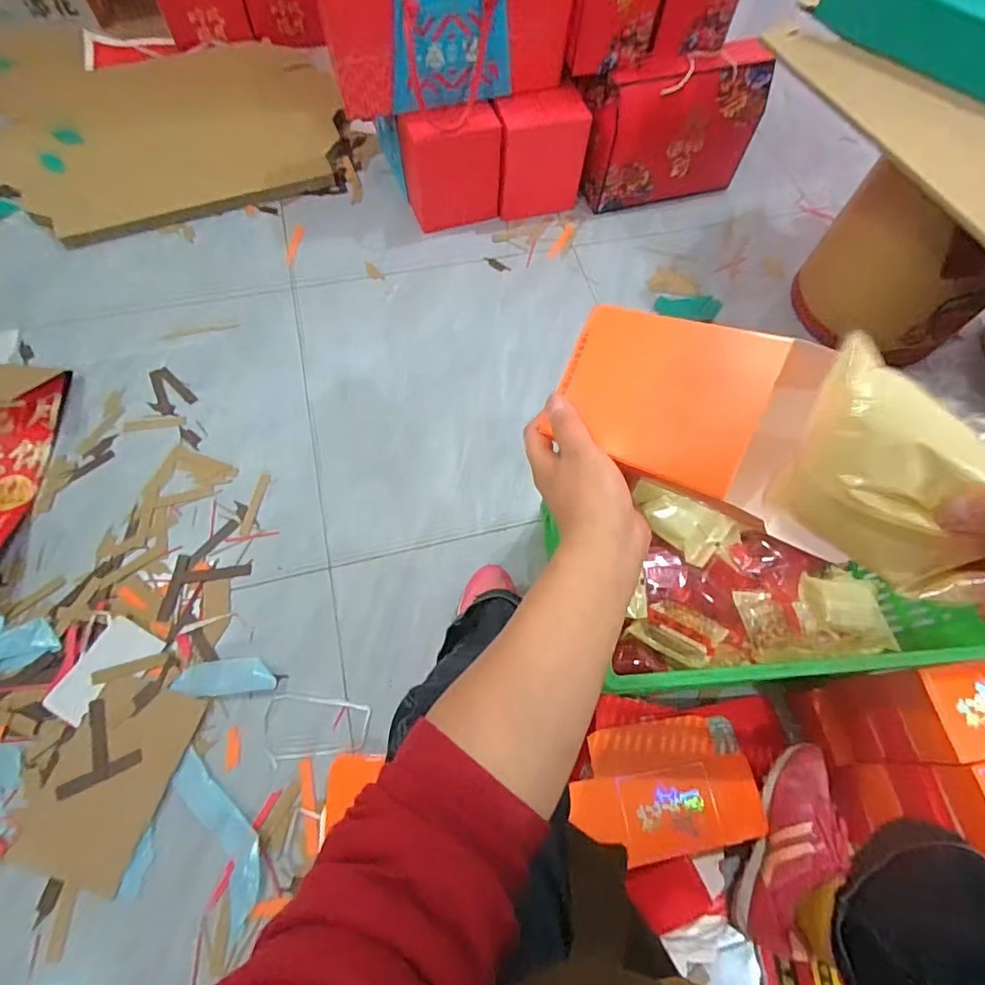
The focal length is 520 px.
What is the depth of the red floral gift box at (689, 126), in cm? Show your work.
Endpoints: (583, 94), (769, 94)
Real size ≈ 39.8 cm
Size in the image = 769 - 583 = 186 px
Depth = focal length × real size / size in the image = 520 × 39.8 / 186 = 111.3 cm
